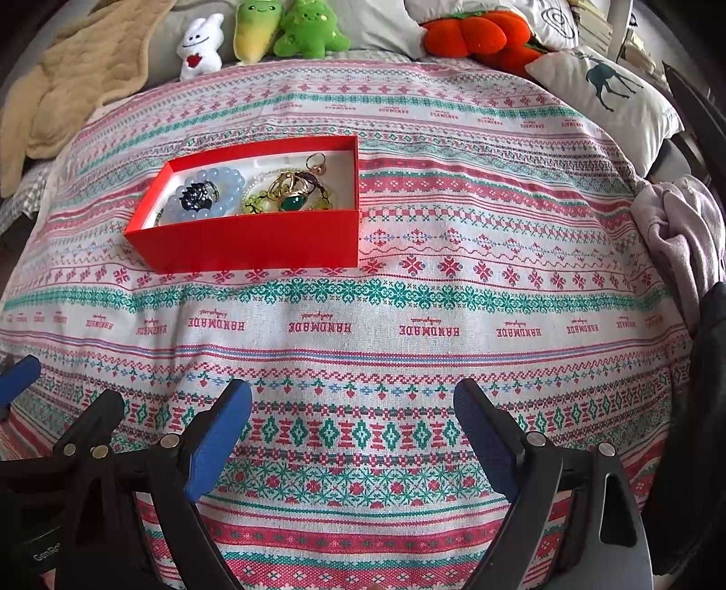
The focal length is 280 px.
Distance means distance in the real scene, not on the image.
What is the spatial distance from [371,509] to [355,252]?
0.158 m

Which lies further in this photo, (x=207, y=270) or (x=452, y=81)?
(x=452, y=81)

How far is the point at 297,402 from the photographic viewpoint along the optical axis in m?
0.153

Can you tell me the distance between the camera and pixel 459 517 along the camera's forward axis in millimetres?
115

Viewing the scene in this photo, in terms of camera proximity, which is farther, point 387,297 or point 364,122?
point 364,122

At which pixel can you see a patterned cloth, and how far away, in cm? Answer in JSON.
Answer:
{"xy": [408, 317], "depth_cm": 17.9}

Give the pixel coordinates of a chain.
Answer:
[290, 183]

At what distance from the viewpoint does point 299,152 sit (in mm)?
203

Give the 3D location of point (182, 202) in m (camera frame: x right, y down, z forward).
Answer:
(-0.132, -0.079, 0.173)

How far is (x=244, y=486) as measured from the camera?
119 mm

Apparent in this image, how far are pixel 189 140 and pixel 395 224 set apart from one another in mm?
285

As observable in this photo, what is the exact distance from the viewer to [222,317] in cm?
17.3

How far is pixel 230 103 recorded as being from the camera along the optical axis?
30.8cm

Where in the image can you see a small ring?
(316,162)

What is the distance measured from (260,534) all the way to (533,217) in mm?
337

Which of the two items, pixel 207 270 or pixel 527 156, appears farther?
pixel 527 156

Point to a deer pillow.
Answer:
(608, 95)

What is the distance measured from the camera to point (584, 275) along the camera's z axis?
19.7cm

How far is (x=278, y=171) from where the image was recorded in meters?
0.200

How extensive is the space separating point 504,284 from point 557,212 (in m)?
0.141

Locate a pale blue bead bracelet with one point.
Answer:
[181,209]

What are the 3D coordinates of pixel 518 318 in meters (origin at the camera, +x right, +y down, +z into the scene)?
(0.121, 0.009, 0.181)
